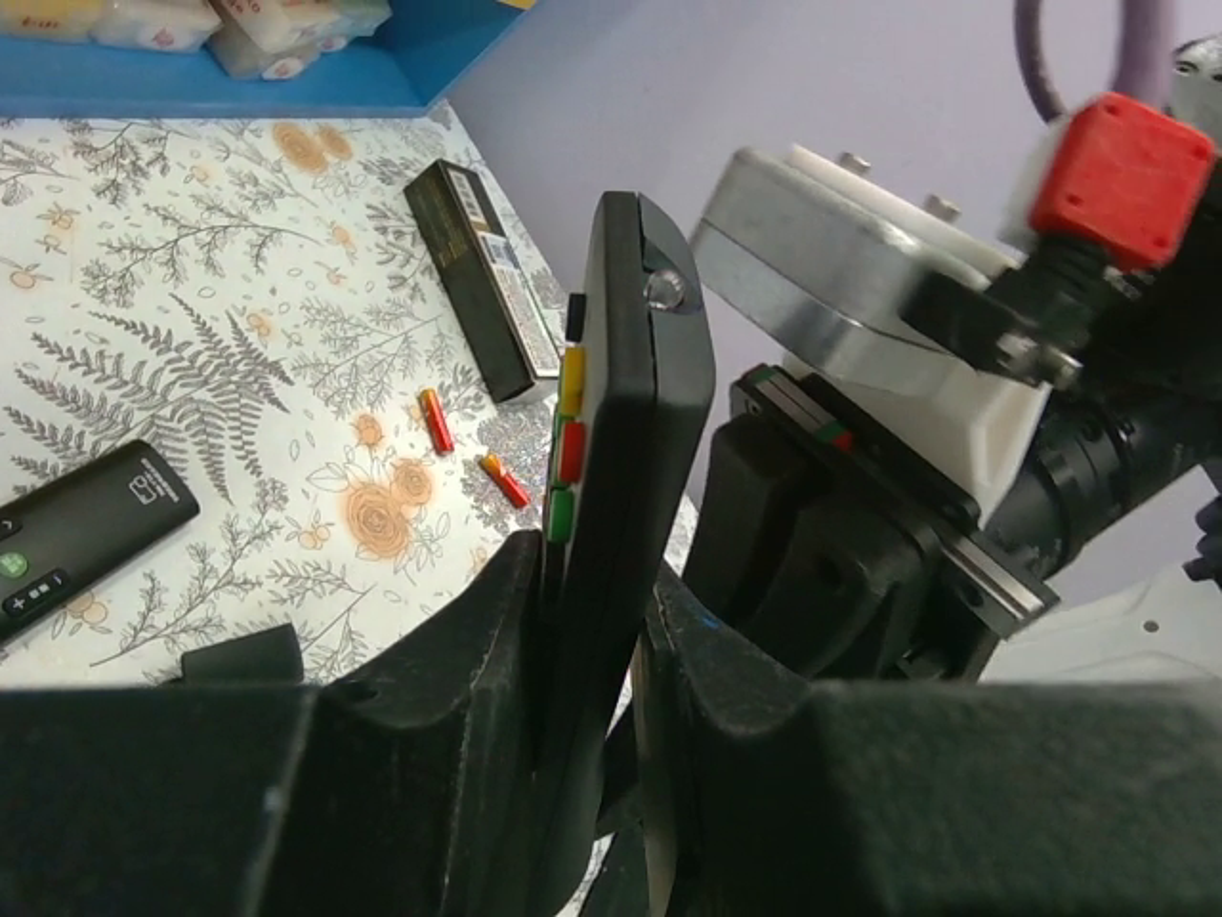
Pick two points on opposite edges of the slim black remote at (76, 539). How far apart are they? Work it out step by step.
Actual size ≈ 3.8 cm
Opposite edges: (43, 488), (102, 577)
Apparent size = √((102 - 43)² + (577 - 488)²) = 107 px
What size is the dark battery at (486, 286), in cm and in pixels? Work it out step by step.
Actual size ≈ 19.1 cm
Opposite edges: (433, 163), (535, 398)
Apparent size = √((535 - 433)² + (398 - 163)²) = 256 px
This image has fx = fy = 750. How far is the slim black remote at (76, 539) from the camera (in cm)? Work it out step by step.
Distance = focal length · actual size / apparent size = 750 · 3.8 / 107 = 26.6 cm
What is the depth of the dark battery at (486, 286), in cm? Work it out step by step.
Distance = focal length · actual size / apparent size = 750 · 19.1 / 256 = 56.0 cm
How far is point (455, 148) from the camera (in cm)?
66.6
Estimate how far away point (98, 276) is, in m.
0.334
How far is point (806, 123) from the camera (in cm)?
63.6
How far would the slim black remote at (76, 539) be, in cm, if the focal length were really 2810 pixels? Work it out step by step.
Distance = focal length · actual size / apparent size = 2810 · 3.8 / 107 = 99.8 cm
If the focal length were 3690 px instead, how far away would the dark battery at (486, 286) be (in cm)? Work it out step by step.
Distance = focal length · actual size / apparent size = 3690 · 19.1 / 256 = 275.3 cm
